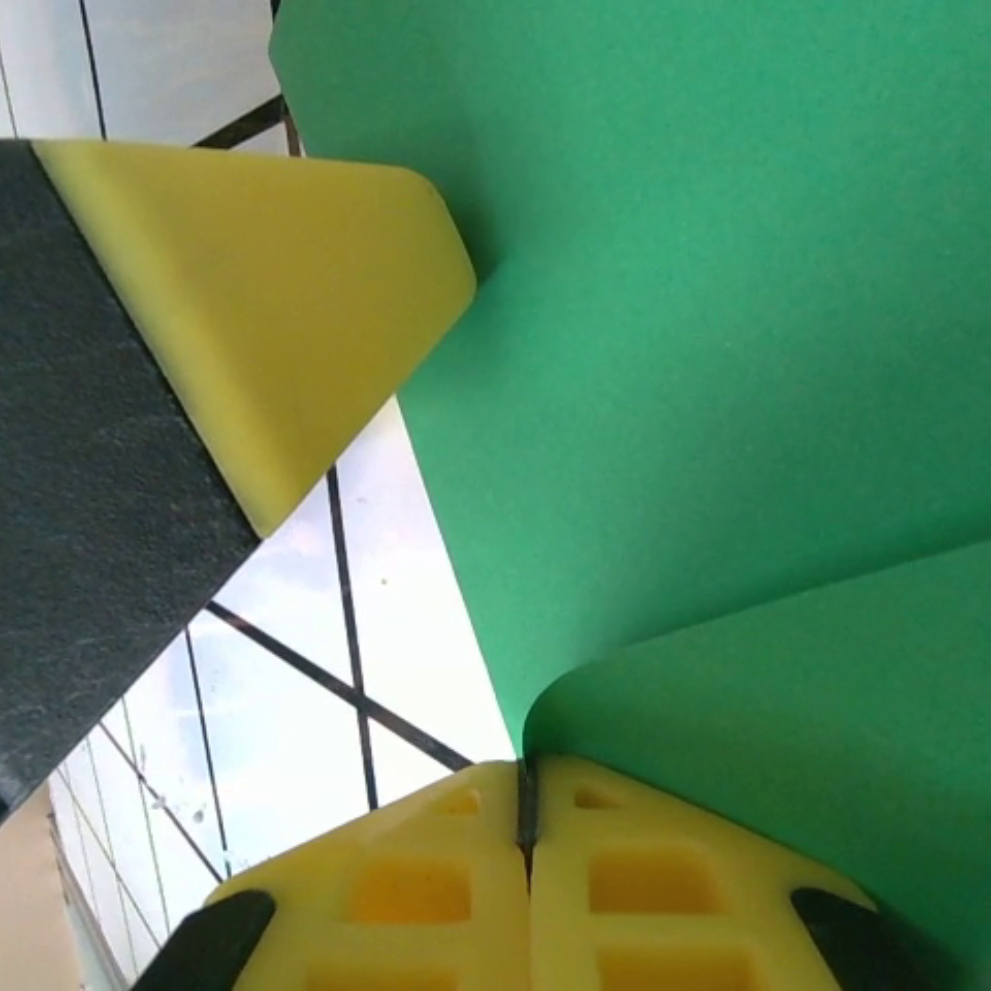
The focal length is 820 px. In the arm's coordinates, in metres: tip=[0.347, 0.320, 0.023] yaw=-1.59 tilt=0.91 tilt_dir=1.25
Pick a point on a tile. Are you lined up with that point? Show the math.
Tile: pixel (422, 661)
Where the gripper would land, going straight down: (593, 773)
Error right in the image ≈ -0.037 m
Error up in the image ≈ 0.003 m
Image right, in the arm's axes = (cos(yaw), sin(yaw)) = (cos(-1.59), sin(-1.59)) = (-0.019, -1.000)
Image up, in the arm's axes = (-sin(yaw), cos(yaw)) = (1.000, -0.019)
Move = error right * image right + error up * image up = -0.037 * (-0.019, -1.000) + 0.003 * (1.000, -0.019) = (0.004, 0.037) m
Goal = tip + move = (0.347, 0.320) + (0.004, 0.037) = (0.351, 0.357) m
Length of the move = sqrt(0.004^2 + 0.037^2) = 0.037 m
Lined up (within 0.02 m)? 0.037 >= 0.02, so no
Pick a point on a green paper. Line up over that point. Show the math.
Green paper: pixel (946, 723)
Where the gripper would land, going straight down: (593, 773)
Error right in the image ≈ 0.043 m
Error up in the image ≈ 0.026 m
Image right, in the arm's axes = (cos(yaw), sin(yaw)) = (cos(-1.59), sin(-1.59)) = (-0.019, -1.000)
Image up, in the arm's axes = (-sin(yaw), cos(yaw)) = (1.000, -0.019)
Move = error right * image right + error up * image up = 0.043 * (-0.019, -1.000) + 0.026 * (1.000, -0.019) = (0.025, -0.043) m
Goal = tip + move = (0.347, 0.320) + (0.025, -0.043) = (0.372, 0.277) m
Length of the move = sqrt(0.025^2 + (-0.043)^2) = 0.050 m
Lined up before the move (within 0.02 m)? 0.050 >= 0.02, so no
